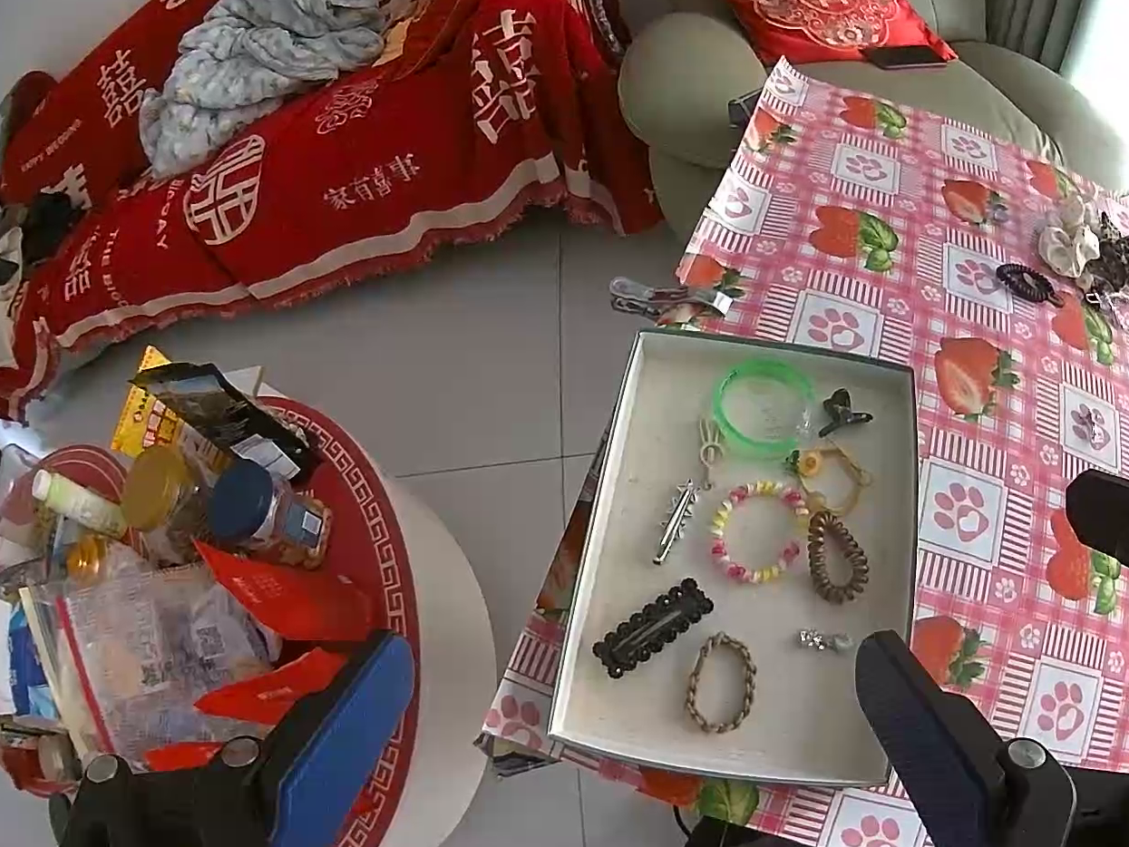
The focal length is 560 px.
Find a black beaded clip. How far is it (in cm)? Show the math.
Position in the image: (685, 603)
Endpoints: (604, 664), (701, 591)
Span in pixels = sqrt((701 - 604)**2 + (664 - 591)**2) = 121 px
Real span ~ 7.9 cm
Depth = focal length * real span / span in pixels = 560 * 7.9 / 121 = 36.6 cm
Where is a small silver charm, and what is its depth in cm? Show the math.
Position in the image: (690, 489)
Endpoints: (658, 564), (693, 480)
Span in pixels = sqrt((693 - 658)**2 + (564 - 480)**2) = 91 px
Real span ~ 6.2 cm
Depth = focal length * real span / span in pixels = 560 * 6.2 / 91 = 38.2 cm
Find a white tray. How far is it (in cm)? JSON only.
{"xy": [806, 730], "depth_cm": 31.8}
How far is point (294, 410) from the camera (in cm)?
70.9
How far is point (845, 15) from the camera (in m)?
0.731
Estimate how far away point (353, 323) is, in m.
1.193
